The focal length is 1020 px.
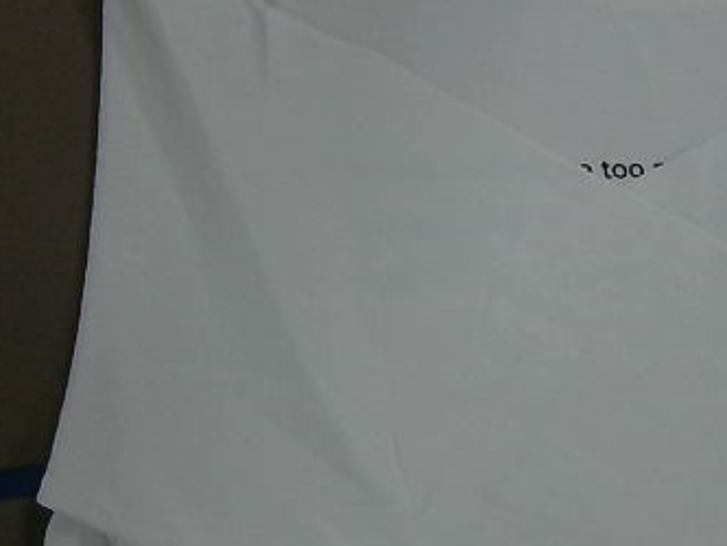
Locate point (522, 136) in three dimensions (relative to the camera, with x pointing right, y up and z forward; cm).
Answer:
(6.5, 5.6, 41.1)

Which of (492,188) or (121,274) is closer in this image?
(121,274)

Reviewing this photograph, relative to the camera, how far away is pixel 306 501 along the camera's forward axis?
13.84 inches

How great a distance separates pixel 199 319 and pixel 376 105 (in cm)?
11.0

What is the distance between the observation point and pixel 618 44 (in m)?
0.433

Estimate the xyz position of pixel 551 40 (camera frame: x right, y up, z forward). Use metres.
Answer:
(0.080, 0.100, 0.429)

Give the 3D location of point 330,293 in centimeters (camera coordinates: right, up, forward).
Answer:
(-1.2, -0.8, 37.8)

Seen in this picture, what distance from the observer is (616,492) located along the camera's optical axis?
36.7cm

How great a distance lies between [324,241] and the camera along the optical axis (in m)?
0.384

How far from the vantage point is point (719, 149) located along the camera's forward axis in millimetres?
423

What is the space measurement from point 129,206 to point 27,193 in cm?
3.5

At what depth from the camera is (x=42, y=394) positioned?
1.160 ft

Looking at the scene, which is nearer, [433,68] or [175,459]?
[175,459]

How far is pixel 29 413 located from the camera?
351mm

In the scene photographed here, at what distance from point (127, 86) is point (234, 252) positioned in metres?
0.076

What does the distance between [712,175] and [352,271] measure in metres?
0.161

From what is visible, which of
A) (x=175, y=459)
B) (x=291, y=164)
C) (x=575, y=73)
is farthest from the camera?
(x=575, y=73)

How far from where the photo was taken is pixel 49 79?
1.285 feet

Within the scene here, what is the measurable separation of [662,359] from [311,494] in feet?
0.475

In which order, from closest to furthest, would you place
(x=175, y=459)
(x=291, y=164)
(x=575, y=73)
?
(x=175, y=459) < (x=291, y=164) < (x=575, y=73)

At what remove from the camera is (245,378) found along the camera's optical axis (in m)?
0.363

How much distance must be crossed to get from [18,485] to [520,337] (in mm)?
180
